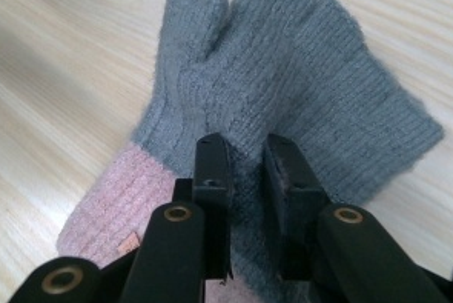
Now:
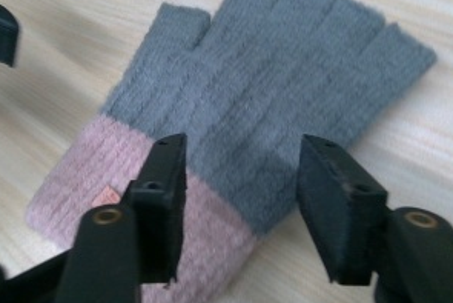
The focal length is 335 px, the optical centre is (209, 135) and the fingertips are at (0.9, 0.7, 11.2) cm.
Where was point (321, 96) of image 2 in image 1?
[325, 152]
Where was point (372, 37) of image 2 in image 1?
[382, 100]
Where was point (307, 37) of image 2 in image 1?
[324, 87]
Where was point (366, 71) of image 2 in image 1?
[374, 134]
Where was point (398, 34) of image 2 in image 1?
[407, 102]
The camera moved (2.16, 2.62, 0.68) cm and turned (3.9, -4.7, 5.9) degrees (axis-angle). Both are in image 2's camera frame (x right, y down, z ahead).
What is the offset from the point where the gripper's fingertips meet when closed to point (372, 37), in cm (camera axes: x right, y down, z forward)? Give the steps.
Same point in image 1: (382, 100)
Lens distortion: small
Without the rotation = (382, 100) rotated by (-3.9, 4.7, -5.9) degrees = (413, 102)
Parallax in y = 102 - 37 = 65 px
Pixels from centre = 102 - 135 = -33 px
Depth = (focal length × move down - pixels from centre × move ahead) / parallax = (335 × 2.62 - (-33) × 0.68) / 65 = (877.7 - (-22.44)) / 65 = 900.14 / 65 = 13.8 cm
Right of the camera = (x - centre x) × depth / focal length = (372 - 209) × 13.8 / 335 = 6.7 cm
Down from the camera = (y - centre y) × depth / focal length = (37 - 135) × 13.8 / 335 = -4.0 cm
From the fingertips = (right, down, depth) - fingertips = (6.7, -4.0, 13.8) - (0.9, 0.7, 11.2) = (5.8, -4.7, 2.6) cm
Between the fingers? no
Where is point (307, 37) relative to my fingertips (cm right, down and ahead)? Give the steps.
Same point in image 1: (324, 87)
Lens distortion: small
Without the rotation = (324, 87) rotated by (-3.9, 4.7, -5.9) degrees = (350, 96)
Parallax in y = 96 - 37 = 59 px
Pixels from centre = 96 - 135 = -39 px
Depth = (focal length × move down - pixels from centre × move ahead) / parallax = (335 × 2.62 - (-39) × 0.68) / 59 = (877.7 - (-26.52)) / 59 = 904.22 / 59 = 15.3 cm
Right of the camera = (x - centre x) × depth / focal length = (307 - 209) × 15.3 / 335 = 4.5 cm
Down from the camera = (y - centre y) × depth / focal length = (37 - 135) × 15.3 / 335 = -4.5 cm
From the fingertips = (right, down, depth) - fingertips = (4.5, -4.5, 15.3) - (0.9, 0.7, 11.2) = (3.6, -5.2, 4.1) cm
Between the fingers? no
